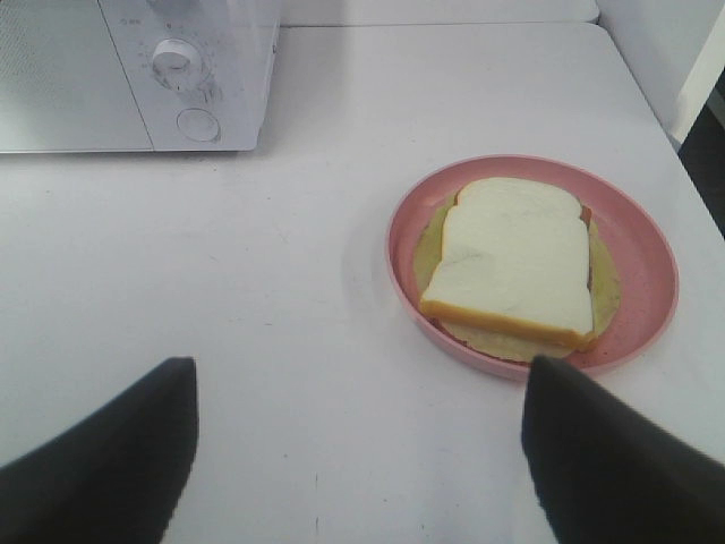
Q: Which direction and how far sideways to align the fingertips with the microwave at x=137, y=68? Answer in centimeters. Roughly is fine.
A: 17 cm to the left
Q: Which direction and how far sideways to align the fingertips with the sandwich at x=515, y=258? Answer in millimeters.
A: 111 mm to the right
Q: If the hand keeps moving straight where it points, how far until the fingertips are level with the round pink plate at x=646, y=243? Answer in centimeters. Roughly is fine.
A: About 31 cm
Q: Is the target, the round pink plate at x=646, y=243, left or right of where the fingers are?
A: Right
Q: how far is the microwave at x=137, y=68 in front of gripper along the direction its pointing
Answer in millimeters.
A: About 377 mm
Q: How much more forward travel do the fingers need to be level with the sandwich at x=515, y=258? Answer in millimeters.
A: About 261 mm
